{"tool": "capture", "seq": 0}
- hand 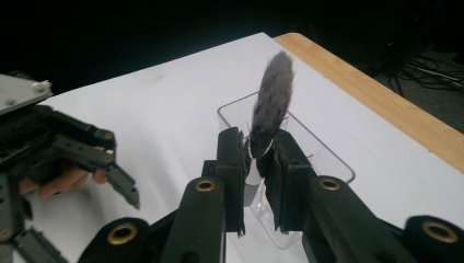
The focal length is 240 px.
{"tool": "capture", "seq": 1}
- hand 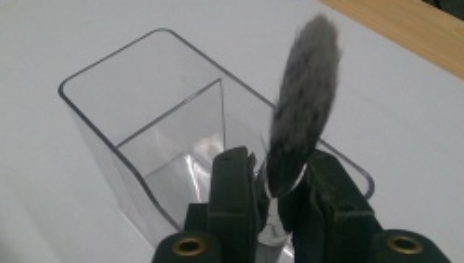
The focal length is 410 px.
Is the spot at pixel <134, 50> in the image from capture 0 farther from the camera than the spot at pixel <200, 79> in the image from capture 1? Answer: Yep.
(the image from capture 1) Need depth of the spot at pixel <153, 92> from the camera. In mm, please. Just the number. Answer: 216
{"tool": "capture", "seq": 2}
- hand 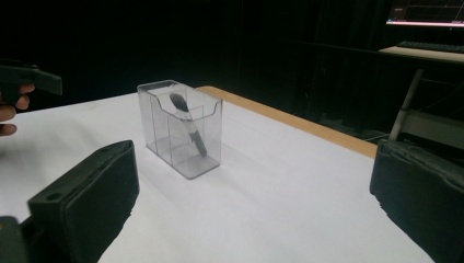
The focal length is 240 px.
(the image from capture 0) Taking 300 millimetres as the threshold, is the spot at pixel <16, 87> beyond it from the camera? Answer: Nope.
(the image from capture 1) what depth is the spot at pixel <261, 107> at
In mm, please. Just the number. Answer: 174
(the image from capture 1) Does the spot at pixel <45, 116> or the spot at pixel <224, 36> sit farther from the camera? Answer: spot at pixel <224, 36>
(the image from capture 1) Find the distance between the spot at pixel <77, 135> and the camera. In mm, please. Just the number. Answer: 293
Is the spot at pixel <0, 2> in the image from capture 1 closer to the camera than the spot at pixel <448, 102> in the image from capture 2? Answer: Yep.
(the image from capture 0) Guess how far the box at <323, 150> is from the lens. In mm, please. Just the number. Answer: 213
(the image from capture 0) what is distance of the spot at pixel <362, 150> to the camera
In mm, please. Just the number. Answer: 329
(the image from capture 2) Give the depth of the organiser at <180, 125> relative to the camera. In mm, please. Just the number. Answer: 291
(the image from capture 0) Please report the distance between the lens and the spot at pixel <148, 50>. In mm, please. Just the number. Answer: 732
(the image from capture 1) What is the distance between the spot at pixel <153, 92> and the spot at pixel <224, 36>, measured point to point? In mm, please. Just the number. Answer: 158
